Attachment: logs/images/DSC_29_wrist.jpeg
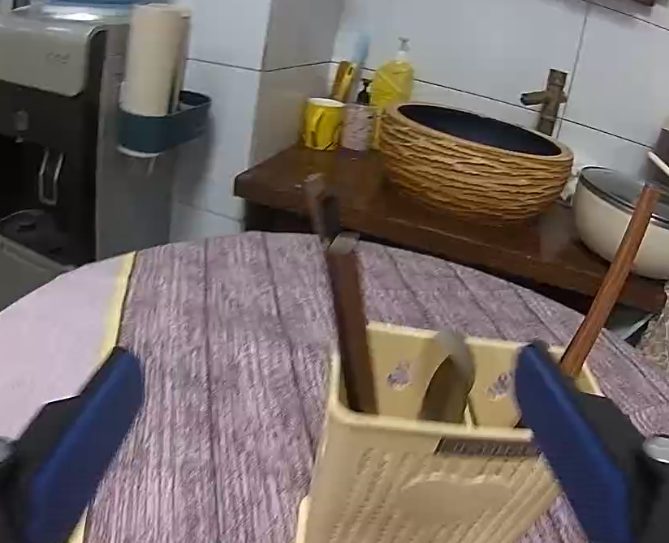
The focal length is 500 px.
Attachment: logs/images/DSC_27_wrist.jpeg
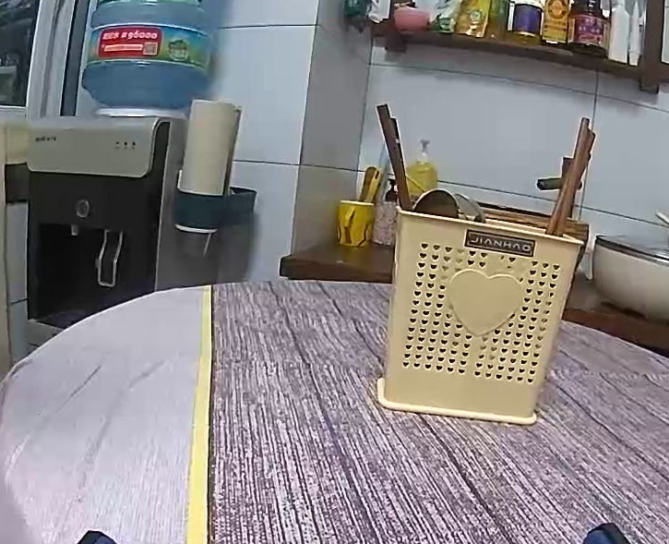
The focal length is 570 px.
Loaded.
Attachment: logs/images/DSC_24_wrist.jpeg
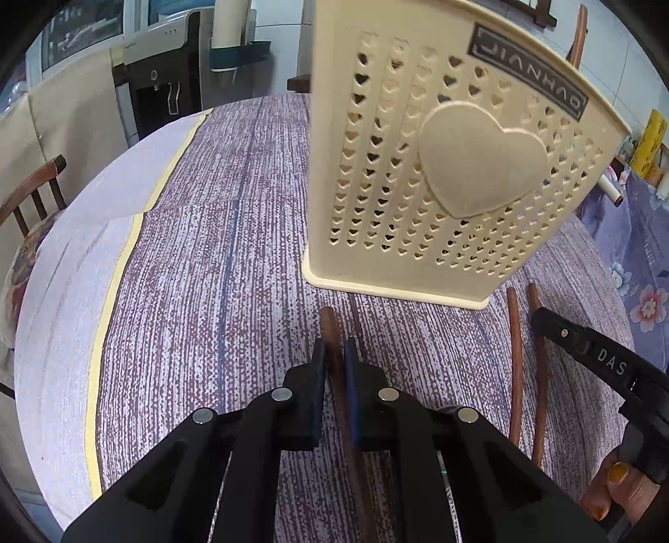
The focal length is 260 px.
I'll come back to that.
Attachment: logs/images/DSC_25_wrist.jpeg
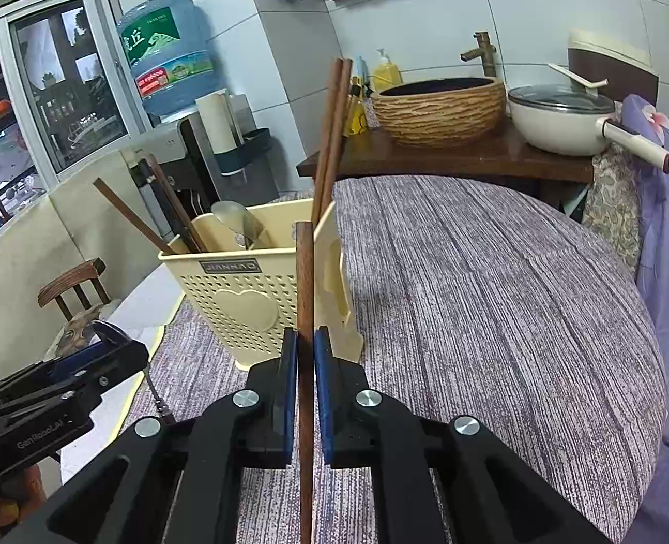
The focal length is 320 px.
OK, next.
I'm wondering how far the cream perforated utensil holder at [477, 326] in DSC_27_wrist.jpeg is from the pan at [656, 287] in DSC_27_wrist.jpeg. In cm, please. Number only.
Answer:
65.8
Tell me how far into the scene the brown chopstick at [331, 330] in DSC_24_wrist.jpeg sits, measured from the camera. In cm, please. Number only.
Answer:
13.6
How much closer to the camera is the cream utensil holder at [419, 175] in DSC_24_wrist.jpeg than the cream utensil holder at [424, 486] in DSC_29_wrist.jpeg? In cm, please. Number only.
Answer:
13.3
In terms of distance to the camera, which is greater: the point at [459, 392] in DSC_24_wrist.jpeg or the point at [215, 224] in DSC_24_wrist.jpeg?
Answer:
point at [215, 224] in DSC_24_wrist.jpeg
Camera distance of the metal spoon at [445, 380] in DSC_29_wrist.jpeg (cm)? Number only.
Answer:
25.3
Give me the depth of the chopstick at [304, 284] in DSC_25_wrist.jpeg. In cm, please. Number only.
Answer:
12.4
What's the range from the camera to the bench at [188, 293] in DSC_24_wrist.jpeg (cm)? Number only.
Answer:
13.9
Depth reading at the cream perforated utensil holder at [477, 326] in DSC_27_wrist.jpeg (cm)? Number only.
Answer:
41.7
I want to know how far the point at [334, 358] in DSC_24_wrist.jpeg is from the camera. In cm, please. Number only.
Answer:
12.6
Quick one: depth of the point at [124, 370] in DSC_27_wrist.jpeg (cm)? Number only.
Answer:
44.2
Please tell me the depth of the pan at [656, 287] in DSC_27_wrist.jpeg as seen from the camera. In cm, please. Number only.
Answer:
88.9
